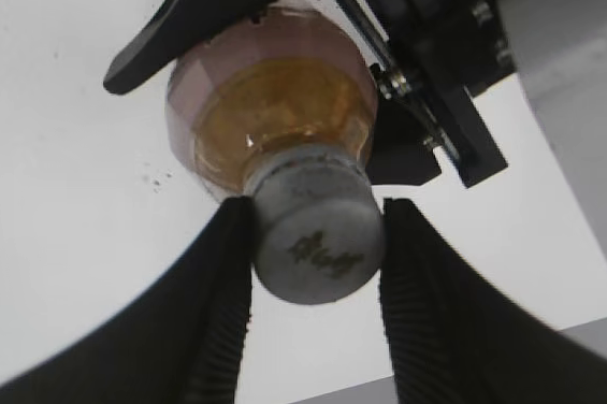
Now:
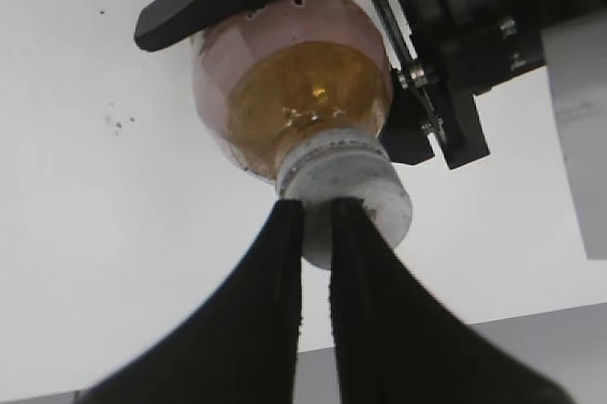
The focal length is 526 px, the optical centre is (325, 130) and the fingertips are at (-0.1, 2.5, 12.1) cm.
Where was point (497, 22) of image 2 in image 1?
[469, 7]
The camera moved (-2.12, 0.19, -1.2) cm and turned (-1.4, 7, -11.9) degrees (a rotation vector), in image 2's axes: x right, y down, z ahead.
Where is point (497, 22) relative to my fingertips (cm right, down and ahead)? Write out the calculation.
Same point in image 1: (469, 7)
Lens distortion: small
Without the rotation = (469, 7) rotated by (1.4, -7, 11.9) degrees = (426, 22)
Shift in x = 426 − 497 = -71 px
Pixels from centre = 426 − 325 = 101 px
Depth = (focal length × move right − pixels from centre × move ahead) / shift = (526 × (-2.12) − 101 × (-1.2)) / (-71) = (-1115.12 − (-121.2)) / (-71) = -993.92 / (-71) = 14.0 cm
Right of the camera = (x − centre x) × depth / focal length = (497 − 325) × 14.0 / 526 = 4.6 cm
Down from the camera = (y − centre y) × depth / focal length = (22 − 130) × 14.0 / 526 = -2.9 cm
From the fingertips = (right, down, depth) − fingertips = (4.6, -2.9, 14.0) − (-0.1, 2.5, 12.1) = (4.7, -5.4, 1.9) cm
If I closed now, would that point be between the fingertips? no
